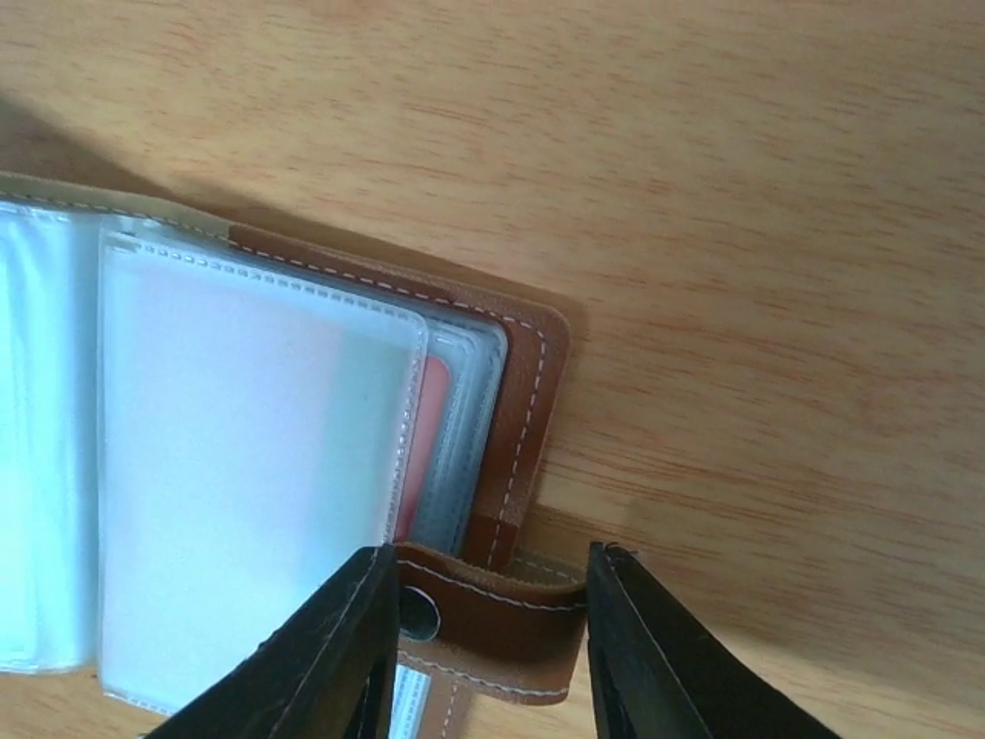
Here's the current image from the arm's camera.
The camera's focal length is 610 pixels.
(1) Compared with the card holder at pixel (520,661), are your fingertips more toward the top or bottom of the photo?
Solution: top
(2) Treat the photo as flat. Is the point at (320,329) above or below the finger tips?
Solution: above
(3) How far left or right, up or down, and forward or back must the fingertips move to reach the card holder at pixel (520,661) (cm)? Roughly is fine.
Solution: right by 0; down by 1; back by 1
